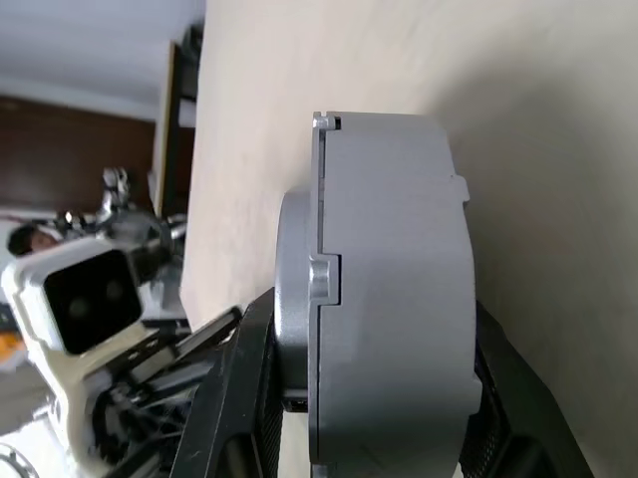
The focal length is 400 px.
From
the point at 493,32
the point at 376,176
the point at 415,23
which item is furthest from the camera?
the point at 415,23

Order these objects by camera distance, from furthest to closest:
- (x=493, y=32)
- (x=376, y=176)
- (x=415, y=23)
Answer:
(x=415, y=23)
(x=493, y=32)
(x=376, y=176)

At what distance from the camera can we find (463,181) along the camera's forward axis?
6.9cm

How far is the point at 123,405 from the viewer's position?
160 millimetres

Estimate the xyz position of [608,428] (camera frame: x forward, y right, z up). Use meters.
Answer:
(0.077, 0.058, -0.038)

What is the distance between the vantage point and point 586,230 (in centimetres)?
8.4

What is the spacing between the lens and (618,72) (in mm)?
81

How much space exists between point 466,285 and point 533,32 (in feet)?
0.255

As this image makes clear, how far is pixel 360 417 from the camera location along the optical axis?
6.1 centimetres

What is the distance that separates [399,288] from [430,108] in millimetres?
95

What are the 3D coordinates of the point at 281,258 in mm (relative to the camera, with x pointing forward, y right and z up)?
(74, -6, -4)

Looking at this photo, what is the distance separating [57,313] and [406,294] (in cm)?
15.6

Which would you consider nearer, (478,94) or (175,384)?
(478,94)

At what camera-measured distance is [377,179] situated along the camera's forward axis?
0.069 m

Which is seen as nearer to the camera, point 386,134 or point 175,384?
point 386,134

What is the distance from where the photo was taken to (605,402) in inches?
3.07

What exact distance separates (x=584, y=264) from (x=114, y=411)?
0.572 feet

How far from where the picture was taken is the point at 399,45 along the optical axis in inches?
6.09

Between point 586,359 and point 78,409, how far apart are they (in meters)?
0.183

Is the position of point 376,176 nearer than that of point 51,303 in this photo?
Yes

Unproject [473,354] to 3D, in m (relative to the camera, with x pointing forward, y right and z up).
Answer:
(0.060, 0.024, -0.018)

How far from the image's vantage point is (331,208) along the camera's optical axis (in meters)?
0.066
